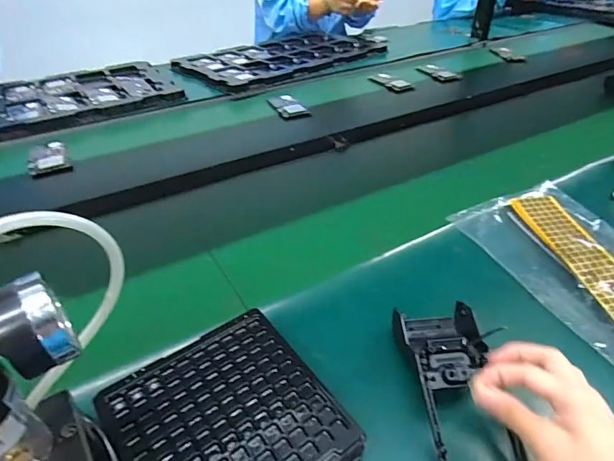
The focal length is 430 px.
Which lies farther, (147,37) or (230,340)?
(147,37)

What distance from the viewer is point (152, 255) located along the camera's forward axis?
72.4 cm

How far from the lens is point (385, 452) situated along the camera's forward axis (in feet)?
1.262

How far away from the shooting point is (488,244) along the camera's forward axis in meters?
0.558

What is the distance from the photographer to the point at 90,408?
356mm

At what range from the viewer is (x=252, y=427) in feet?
1.106

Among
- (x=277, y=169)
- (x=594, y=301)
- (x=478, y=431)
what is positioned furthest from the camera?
(x=277, y=169)

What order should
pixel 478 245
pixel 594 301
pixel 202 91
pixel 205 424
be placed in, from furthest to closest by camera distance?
pixel 202 91, pixel 478 245, pixel 594 301, pixel 205 424

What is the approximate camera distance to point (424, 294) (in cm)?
48.7

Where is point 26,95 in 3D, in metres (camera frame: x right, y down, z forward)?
(-0.652, -0.313, 0.991)

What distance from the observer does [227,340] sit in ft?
1.313

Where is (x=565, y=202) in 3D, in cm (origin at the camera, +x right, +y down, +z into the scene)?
(37.5, -4.1, 61.8)

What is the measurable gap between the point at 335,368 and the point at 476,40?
128.0cm

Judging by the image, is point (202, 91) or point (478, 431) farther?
point (202, 91)

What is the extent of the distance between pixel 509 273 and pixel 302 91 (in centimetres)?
69.2

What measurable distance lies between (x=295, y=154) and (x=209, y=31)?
178.9 centimetres

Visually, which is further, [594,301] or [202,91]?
[202,91]

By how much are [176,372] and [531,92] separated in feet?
3.513

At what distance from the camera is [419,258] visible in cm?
52.8

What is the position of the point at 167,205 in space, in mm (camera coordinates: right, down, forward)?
(-235, -42, 717)

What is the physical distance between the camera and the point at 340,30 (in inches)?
63.02

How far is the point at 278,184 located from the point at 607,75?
34.60 inches

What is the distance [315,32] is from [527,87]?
0.723 m
